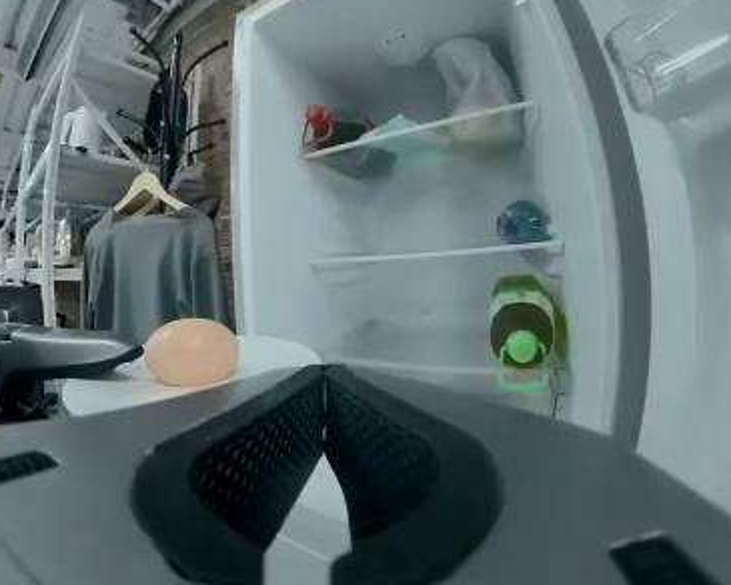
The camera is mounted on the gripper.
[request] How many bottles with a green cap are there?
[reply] There is one bottle with a green cap.
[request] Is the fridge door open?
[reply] Yes, the fridge door is open.
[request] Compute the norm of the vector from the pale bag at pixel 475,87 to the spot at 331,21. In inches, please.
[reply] 11.0 inches
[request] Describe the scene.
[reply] A dark gripper is in front of an open white fridge holding a few items, including bottles and a plastic bag. To the left, an egg sits near a white round surface, with a grey top on a hanger and white shelving behind it.
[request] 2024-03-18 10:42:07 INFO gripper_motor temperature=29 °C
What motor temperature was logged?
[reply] The logged gripper motor temperature was 29 °C.
